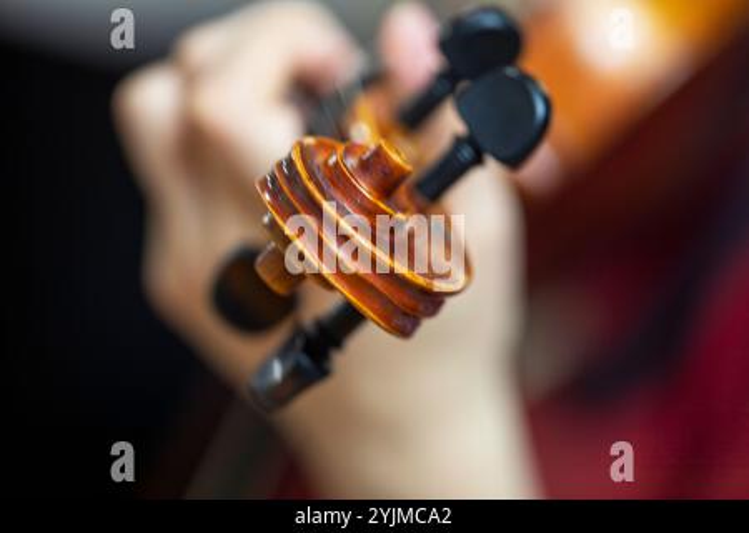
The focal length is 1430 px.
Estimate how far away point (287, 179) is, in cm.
29.0
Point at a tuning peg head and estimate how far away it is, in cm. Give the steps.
Location: (505, 114)
Edge pixels: (486, 75), (526, 157)
Size in pixels = sqrt((526 - 486)^2 + (157 - 75)^2) = 91 px
Real size ≈ 2.0 cm
Distance from the camera = focal length * real size / size in pixels = 1430 * 2.0 / 91 = 31.4 cm
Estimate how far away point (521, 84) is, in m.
0.314
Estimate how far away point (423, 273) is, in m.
0.292
